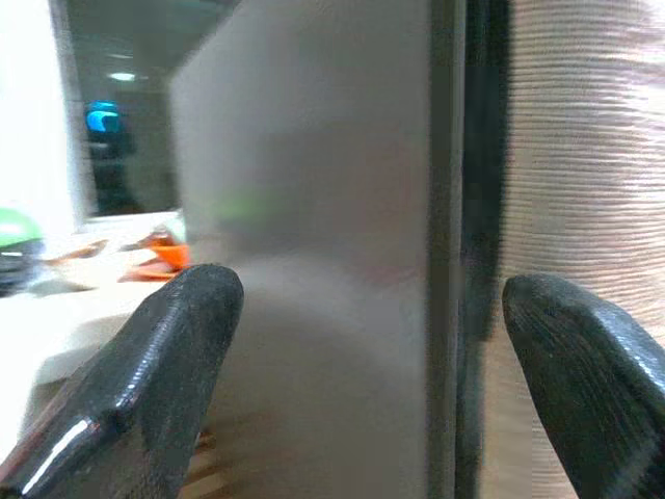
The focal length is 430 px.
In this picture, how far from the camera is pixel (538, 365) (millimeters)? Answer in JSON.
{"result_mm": 82}

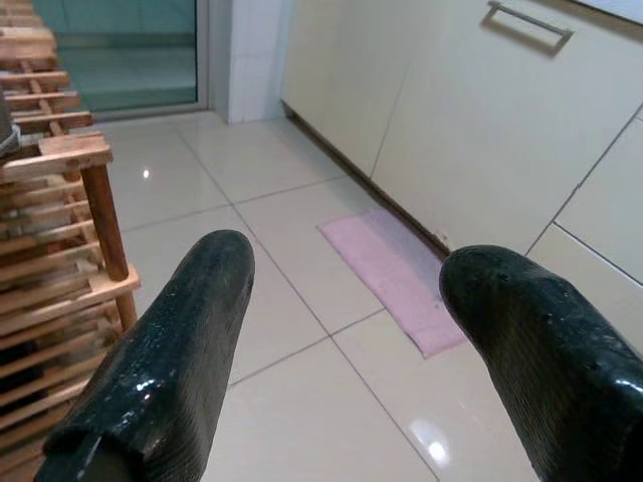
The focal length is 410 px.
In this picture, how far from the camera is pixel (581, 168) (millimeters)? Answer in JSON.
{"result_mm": 766}

